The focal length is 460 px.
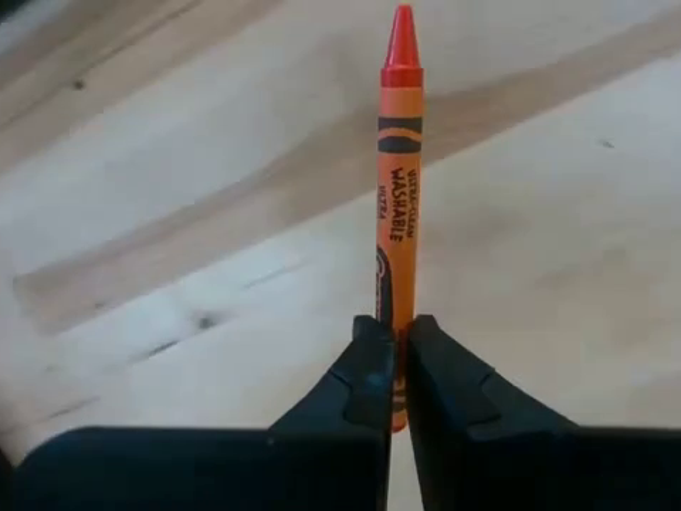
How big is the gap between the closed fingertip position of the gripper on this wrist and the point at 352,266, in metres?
0.036

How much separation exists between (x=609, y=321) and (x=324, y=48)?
0.110 metres

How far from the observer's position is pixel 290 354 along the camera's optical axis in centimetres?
15.3

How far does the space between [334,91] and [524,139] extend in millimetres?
53

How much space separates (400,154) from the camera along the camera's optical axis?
0.088 m

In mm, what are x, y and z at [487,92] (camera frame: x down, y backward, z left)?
(-42, -118, -38)

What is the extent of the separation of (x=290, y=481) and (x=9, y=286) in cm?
17.5

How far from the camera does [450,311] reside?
0.137m

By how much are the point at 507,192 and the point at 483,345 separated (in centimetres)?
4.7

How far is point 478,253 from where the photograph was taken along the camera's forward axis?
0.429 ft

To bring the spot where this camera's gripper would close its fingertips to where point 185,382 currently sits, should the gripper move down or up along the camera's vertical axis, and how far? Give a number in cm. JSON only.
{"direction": "down", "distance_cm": 2.5}

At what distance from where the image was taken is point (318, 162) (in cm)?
13.2

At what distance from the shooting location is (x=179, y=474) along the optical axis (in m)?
0.035

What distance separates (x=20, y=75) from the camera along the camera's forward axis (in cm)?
14.3

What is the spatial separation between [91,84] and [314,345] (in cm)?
10.4

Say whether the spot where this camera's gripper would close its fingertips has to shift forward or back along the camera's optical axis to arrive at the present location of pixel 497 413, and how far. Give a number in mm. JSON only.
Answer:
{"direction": "back", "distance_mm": 48}

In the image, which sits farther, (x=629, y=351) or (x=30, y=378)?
(x=30, y=378)

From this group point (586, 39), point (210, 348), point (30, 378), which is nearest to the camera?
point (586, 39)

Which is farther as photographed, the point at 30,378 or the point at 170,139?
the point at 30,378

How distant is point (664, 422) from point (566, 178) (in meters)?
0.082

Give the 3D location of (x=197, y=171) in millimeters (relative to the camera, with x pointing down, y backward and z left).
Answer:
(-25, -140, 43)

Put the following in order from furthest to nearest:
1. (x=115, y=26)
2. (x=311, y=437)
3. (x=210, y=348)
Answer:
(x=210, y=348) → (x=115, y=26) → (x=311, y=437)

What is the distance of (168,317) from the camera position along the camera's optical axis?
0.518 feet

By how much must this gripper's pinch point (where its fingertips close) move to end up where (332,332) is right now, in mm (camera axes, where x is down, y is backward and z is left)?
(5, -38, 16)

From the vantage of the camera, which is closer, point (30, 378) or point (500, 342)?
point (500, 342)

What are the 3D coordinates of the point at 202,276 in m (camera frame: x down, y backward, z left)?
(0.007, -0.151, 0.045)

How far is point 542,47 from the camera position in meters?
0.113
